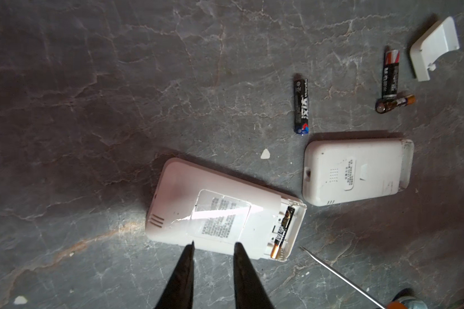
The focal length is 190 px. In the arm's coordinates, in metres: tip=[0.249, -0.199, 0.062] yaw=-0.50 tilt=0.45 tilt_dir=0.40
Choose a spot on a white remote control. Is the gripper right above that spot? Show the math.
White remote control: at (209, 212)
Spot straight below the gripper: (196, 219)
Error right in the image ≈ 0.010 m
Error up in the image ≈ 0.003 m
Image right, in the arm's axes = (cos(yaw), sin(yaw)) = (cos(-0.50), sin(-0.50)) = (0.878, -0.479)
Image up, in the arm's axes = (-sin(yaw), cos(yaw)) = (0.479, 0.878)
Move = error right * image right + error up * image up = 0.010 * (0.878, -0.479) + 0.003 * (0.479, 0.878) = (0.010, -0.002) m
New position = tip + move = (0.249, -0.199) + (0.010, -0.002) = (0.259, -0.201) m
Length of the move = sqrt(0.010^2 + (-0.002)^2) = 0.010 m
Lined up (within 0.02 m)? 0.010 < 0.02, so yes
